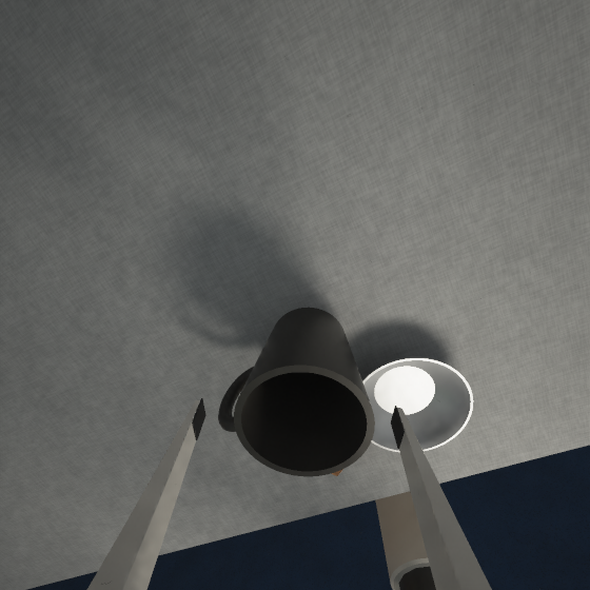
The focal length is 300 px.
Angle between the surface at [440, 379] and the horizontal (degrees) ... 38
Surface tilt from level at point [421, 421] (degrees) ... 39
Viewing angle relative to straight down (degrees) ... 21
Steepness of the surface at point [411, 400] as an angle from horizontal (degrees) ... 0
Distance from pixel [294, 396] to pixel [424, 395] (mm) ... 124
